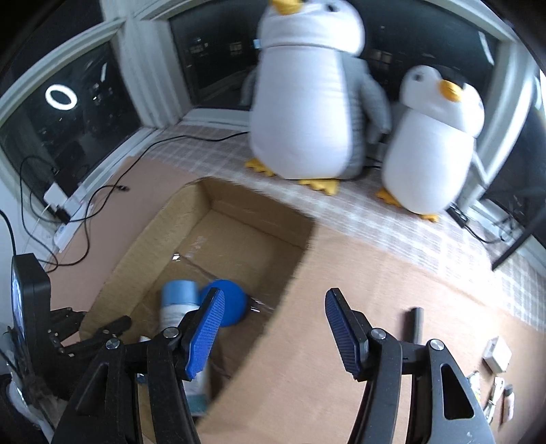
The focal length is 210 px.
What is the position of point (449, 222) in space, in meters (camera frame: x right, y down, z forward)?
(0.280, -0.023, 0.250)

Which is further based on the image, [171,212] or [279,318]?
[171,212]

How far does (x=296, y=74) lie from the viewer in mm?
184

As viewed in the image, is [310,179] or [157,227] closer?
[157,227]

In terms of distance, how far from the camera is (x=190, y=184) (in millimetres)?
243

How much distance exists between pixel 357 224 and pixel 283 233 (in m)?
0.103

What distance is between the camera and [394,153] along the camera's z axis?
219 mm

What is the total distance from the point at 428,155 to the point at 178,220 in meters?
0.313

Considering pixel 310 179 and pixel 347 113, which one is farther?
pixel 310 179

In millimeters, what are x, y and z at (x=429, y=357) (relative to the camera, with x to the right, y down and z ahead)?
(59, 46, 54)

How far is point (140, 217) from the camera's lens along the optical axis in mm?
304

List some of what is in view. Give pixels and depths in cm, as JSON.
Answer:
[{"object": "blue lid", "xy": [235, 307], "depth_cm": 19.9}, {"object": "black stick", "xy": [416, 324], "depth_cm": 17.2}, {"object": "bottle", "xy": [179, 304], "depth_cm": 19.0}]

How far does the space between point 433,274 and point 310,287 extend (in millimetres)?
166

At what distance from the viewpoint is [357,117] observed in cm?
21.7

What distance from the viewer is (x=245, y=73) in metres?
0.635

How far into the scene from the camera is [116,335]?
16.7 centimetres

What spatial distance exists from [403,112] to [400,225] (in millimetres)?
153

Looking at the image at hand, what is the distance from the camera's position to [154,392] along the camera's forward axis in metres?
0.042
